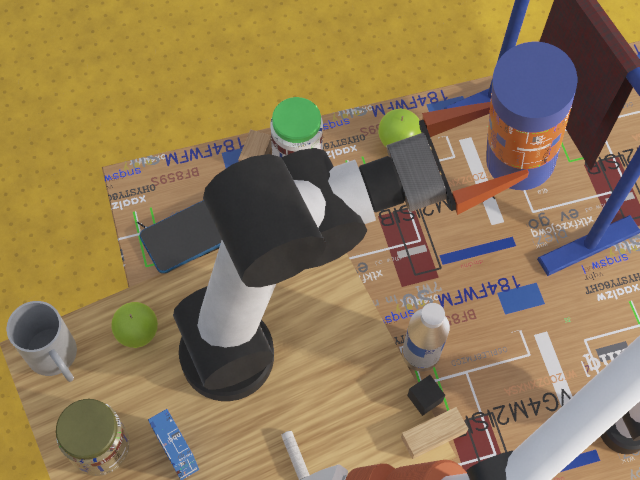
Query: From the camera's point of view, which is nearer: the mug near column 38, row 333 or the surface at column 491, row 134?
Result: surface at column 491, row 134
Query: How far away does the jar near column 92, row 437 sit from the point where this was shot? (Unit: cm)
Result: 133
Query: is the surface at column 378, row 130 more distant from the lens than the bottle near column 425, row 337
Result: Yes
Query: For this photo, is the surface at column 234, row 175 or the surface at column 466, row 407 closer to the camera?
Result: surface at column 234, row 175
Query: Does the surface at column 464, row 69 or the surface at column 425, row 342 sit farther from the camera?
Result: surface at column 464, row 69
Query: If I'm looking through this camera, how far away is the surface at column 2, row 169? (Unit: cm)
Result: 253
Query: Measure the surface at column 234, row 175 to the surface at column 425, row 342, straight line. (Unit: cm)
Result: 40
